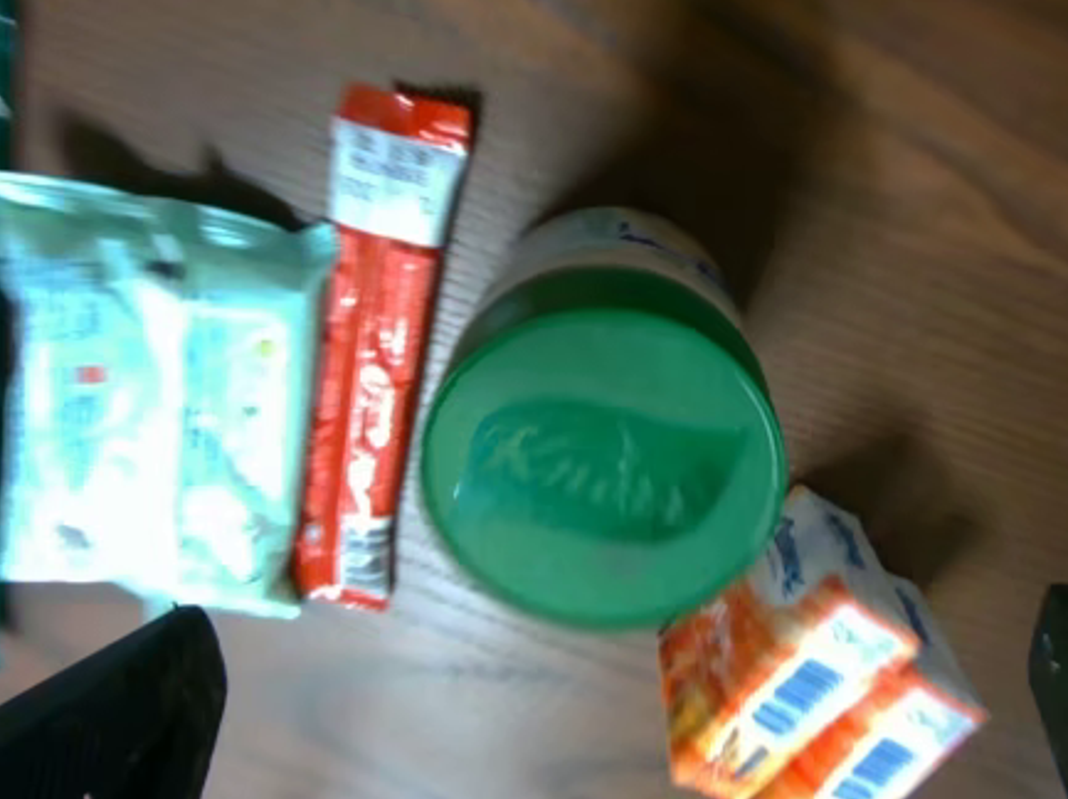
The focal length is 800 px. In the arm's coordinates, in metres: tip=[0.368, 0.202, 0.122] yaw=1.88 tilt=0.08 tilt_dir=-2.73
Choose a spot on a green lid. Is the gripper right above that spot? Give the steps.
Green lid: at (603, 472)
Where the gripper would land: (612, 476)
Offset right in the image ≈ -0.002 m
Offset up in the image ≈ 0.001 m
Image right, in the arm's axes = (cos(yaw), sin(yaw)) = (cos(1.88), sin(1.88)) = (-0.304, 0.953)
Image up, in the arm's axes = (-sin(yaw), cos(yaw)) = (-0.953, -0.304)
Move = offset right × image right + offset up × image up = -0.002 × (-0.304, 0.953) + 0.001 × (-0.953, -0.304) = (0.000, -0.002) m
Goal = tip + move = (0.368, 0.202) + (0.000, -0.002) = (0.368, 0.200) m
Distance to move = √(0.000² + (-0.002)²) = 0.002 m
Lined up (within 0.02 m)? 0.002 < 0.02, so yes
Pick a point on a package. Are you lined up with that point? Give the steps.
Package: at (400, 134)
Where the gripper would land: (612, 476)
Offset right in the image ≈ -0.053 m
Offset up in the image ≈ 0.052 m
Image right, in the arm's axes = (cos(yaw), sin(yaw)) = (cos(1.88), sin(1.88)) = (-0.304, 0.953)
Image up, in the arm's axes = (-sin(yaw), cos(yaw)) = (-0.953, -0.304)
Move = offset right × image right + offset up × image up = -0.053 × (-0.304, 0.953) + 0.052 × (-0.953, -0.304) = (-0.033, -0.066) m
Goal = tip + move = (0.368, 0.202) + (-0.033, -0.066) = (0.335, 0.136) m
Distance to move = √((-0.033)² + (-0.066)²) = 0.074 m
Lined up (within 0.02 m)? 0.074 ≥ 0.02, so no
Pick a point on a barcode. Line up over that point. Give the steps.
Barcode: at (810, 684)
Where the gripper would land: (612, 476)
Offset right in the image ≈ 0.049 m
Offset up in the image ≈ -0.076 m
Image right, in the arm's axes = (cos(yaw), sin(yaw)) = (cos(1.88), sin(1.88)) = (-0.304, 0.953)
Image up, in the arm's axes = (-sin(yaw), cos(yaw)) = (-0.953, -0.304)
Move = offset right × image right + offset up × image up = 0.049 × (-0.304, 0.953) + (-0.076) × (-0.953, -0.304) = (0.058, 0.070) m
Goal = tip + move = (0.368, 0.202) + (0.058, 0.070) = (0.426, 0.272) m
Distance to move = √(0.058² + 0.070²) = 0.091 m
Lined up already (within 0.02 m)? 0.091 ≥ 0.02, so no
